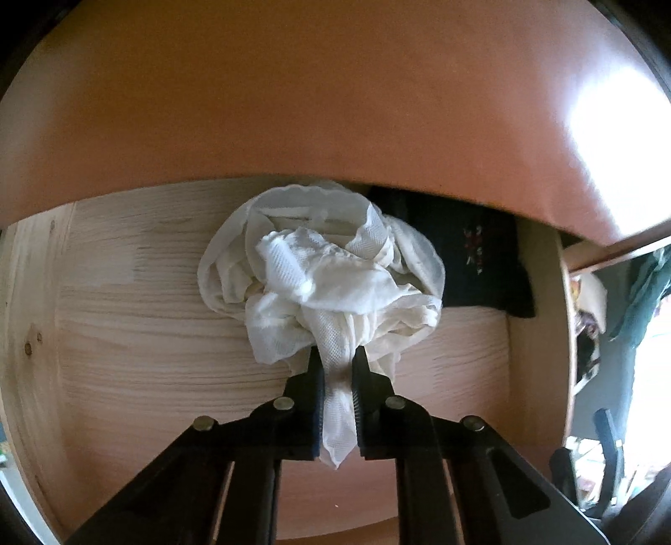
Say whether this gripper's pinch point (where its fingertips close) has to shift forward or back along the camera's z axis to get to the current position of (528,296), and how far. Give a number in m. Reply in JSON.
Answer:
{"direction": "forward", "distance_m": 0.020}

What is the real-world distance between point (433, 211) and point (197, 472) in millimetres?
164

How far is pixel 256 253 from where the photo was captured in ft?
0.36

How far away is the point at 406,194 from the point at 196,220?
12.2 centimetres

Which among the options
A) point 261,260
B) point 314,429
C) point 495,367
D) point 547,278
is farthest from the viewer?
point 495,367

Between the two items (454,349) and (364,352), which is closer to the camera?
(364,352)

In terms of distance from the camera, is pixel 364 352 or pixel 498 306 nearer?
pixel 364 352

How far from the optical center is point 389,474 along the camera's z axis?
12.9 centimetres

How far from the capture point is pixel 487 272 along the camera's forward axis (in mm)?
156

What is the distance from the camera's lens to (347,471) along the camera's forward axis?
12.4 centimetres

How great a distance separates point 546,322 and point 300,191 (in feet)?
0.60

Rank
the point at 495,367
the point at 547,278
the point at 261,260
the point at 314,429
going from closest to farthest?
the point at 314,429 → the point at 261,260 → the point at 547,278 → the point at 495,367

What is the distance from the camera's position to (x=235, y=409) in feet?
0.38

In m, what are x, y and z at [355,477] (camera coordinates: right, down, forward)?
(0.013, 0.114, 0.124)

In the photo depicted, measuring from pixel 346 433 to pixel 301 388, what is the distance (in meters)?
0.04

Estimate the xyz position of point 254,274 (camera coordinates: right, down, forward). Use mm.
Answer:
(-36, -6, 113)

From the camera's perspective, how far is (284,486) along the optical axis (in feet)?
0.37

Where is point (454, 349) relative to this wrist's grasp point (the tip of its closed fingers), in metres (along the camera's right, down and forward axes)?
(0.081, 0.006, 0.025)

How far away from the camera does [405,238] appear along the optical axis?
124 millimetres

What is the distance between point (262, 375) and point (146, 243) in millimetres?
99

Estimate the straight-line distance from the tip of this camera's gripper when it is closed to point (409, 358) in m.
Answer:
0.05

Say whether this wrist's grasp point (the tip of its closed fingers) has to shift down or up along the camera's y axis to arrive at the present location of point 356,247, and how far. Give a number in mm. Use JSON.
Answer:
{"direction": "up", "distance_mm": 52}

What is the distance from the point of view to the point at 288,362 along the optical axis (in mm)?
122

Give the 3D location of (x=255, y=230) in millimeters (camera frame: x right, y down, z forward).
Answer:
(-36, -26, 111)

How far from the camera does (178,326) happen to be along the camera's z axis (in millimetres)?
116

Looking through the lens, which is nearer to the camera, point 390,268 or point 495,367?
point 390,268
